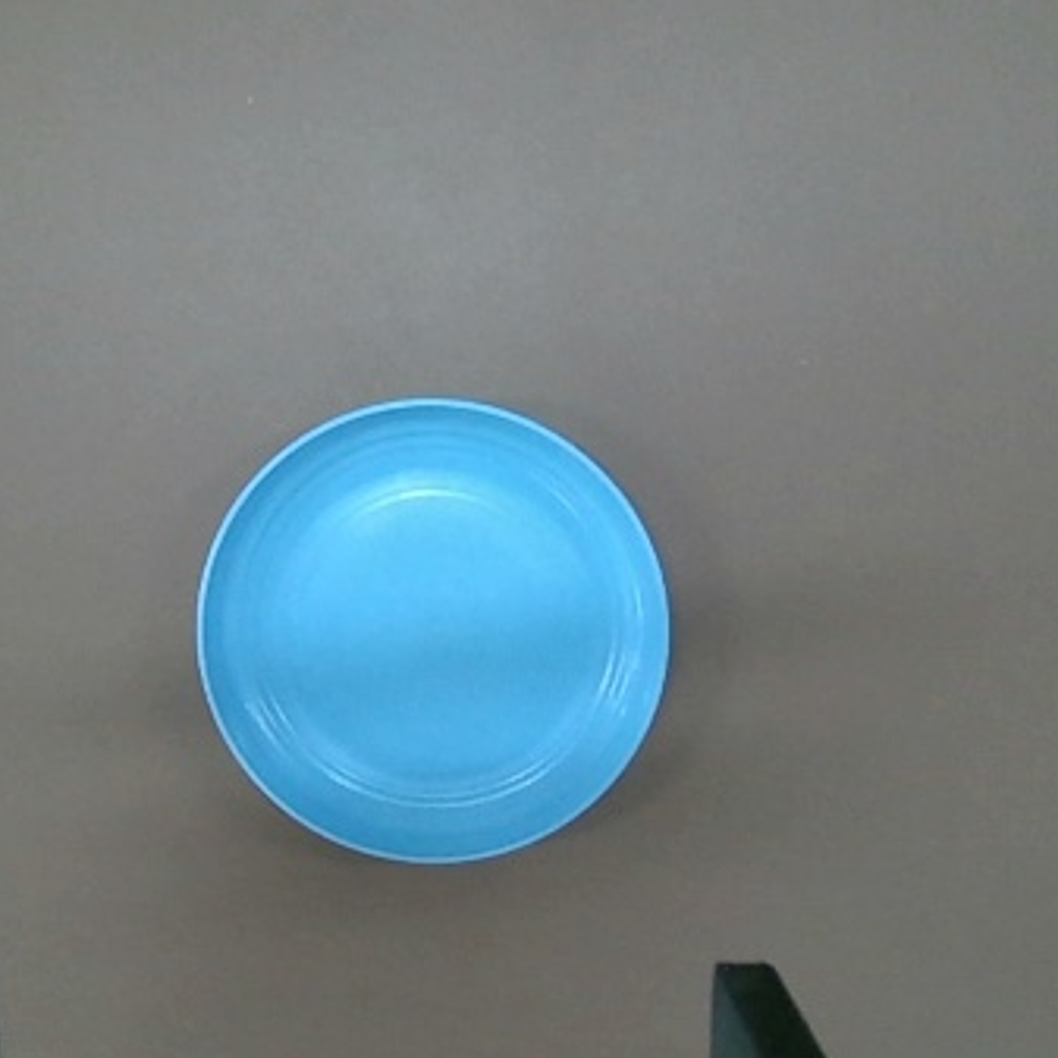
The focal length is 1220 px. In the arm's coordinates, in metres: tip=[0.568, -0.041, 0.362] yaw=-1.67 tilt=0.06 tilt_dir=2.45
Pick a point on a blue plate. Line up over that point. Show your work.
Blue plate: at (434, 598)
Spot straight below the gripper: (438, 560)
Error right in the picture ≈ -0.002 m
Error up in the picture ≈ -0.017 m
Picture right, in the arm's axes = (cos(yaw), sin(yaw)) = (cos(-1.67), sin(-1.67)) = (-0.099, -0.995)
Picture up, in the arm's axes = (-sin(yaw), cos(yaw)) = (0.995, -0.099)
Move = error right × picture right + error up × picture up = -0.002 × (-0.099, -0.995) + (-0.017) × (0.995, -0.099) = (-0.017, 0.004) m
Target = tip + move = (0.568, -0.041) + (-0.017, 0.004) = (0.551, -0.037) m
Distance to move = √((-0.017)² + 0.004²) = 0.017 m
Already lined up (within 0.02 m)? 0.017 < 0.02, so yes
